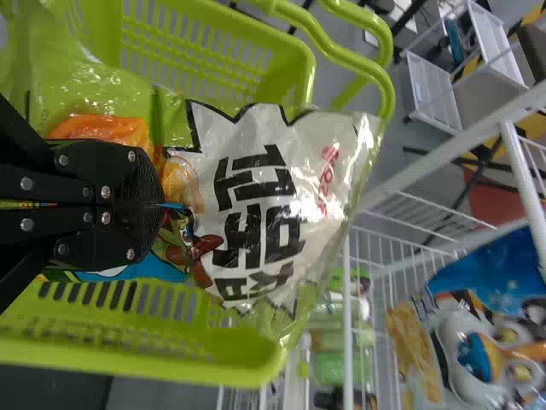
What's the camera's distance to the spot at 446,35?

Approx. 8.3 feet

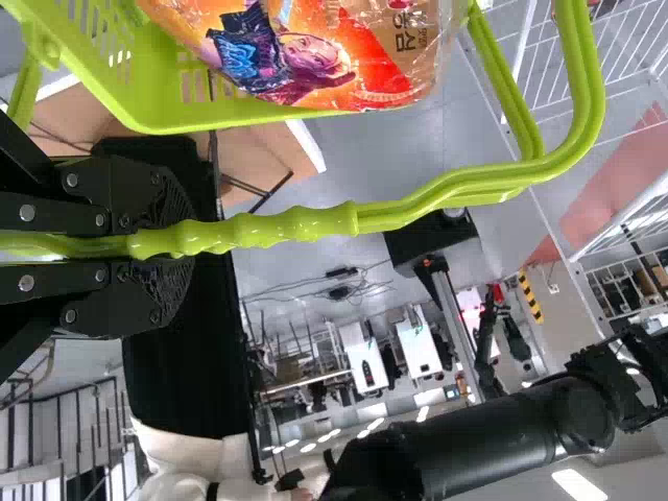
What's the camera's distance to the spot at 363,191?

Approx. 7.6 feet

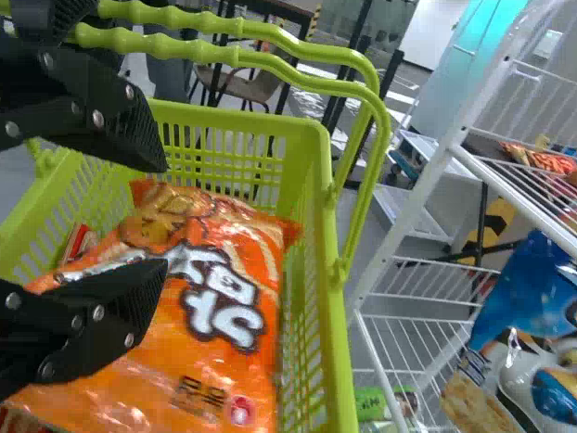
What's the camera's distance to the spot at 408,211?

Approx. 1.5 feet

